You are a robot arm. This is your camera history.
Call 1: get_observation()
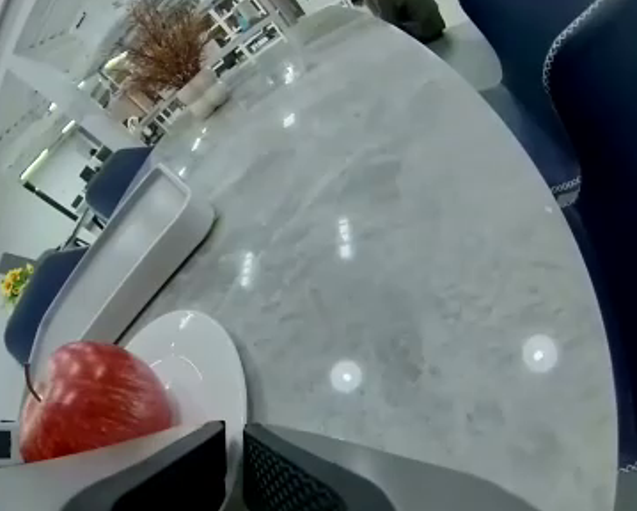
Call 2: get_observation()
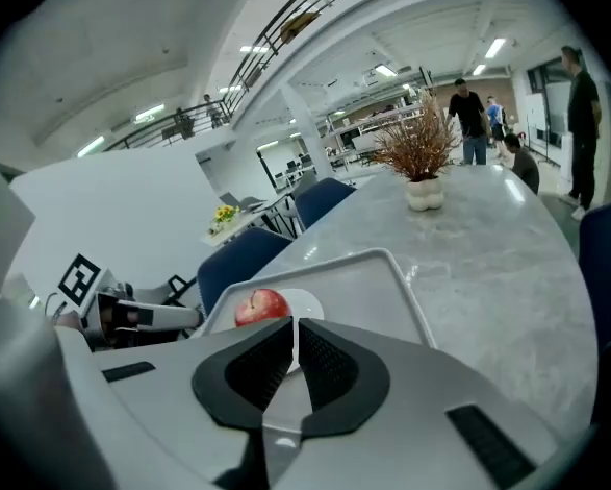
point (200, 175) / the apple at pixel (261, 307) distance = 2883 mm.
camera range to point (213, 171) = 3979 mm.
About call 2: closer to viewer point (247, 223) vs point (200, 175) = Point (247, 223).
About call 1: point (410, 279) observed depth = 119 mm.
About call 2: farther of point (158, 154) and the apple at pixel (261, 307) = Point (158, 154).
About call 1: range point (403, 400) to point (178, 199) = 282 mm.
